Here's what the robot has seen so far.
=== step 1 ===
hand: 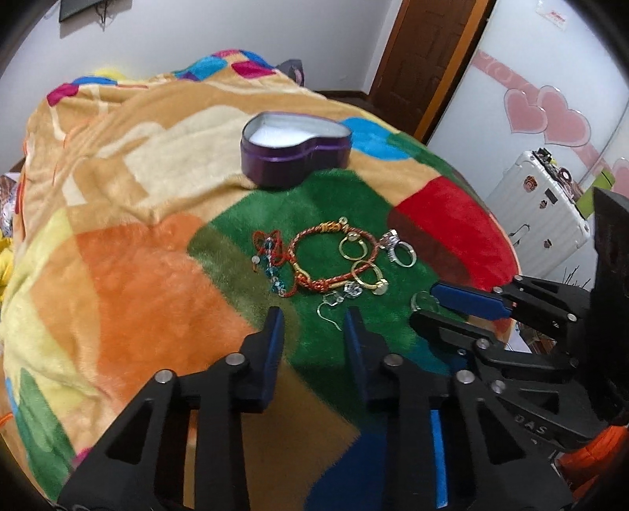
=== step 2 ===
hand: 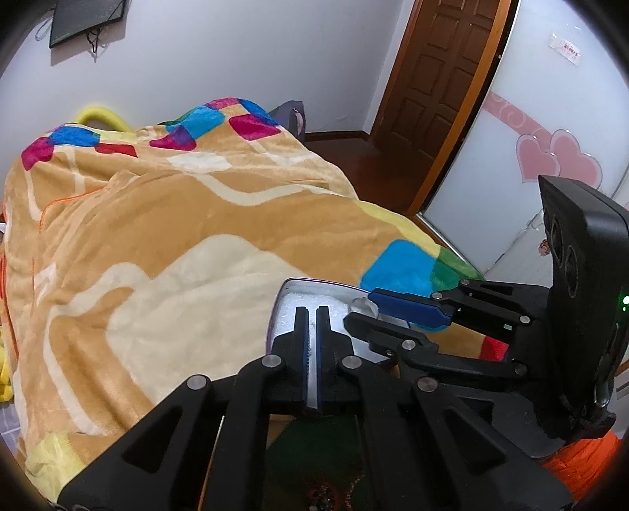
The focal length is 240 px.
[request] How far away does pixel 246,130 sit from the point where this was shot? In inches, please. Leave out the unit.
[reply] 21
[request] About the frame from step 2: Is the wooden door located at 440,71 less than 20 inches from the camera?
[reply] no
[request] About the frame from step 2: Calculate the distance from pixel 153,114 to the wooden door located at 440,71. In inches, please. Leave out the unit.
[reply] 73
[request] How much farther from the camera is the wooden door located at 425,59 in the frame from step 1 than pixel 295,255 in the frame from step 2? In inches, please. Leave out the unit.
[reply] 40
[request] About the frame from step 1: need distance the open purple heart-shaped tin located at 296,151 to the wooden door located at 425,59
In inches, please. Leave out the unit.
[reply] 77
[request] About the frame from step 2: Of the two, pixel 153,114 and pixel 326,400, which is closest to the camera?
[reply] pixel 326,400
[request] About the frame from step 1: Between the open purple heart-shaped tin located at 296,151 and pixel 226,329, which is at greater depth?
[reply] open purple heart-shaped tin located at 296,151
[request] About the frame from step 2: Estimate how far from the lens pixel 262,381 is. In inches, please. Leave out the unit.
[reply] 3
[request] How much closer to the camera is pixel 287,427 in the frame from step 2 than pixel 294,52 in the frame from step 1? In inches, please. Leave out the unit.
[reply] 43
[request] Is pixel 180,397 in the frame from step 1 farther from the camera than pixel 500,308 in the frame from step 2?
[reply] no
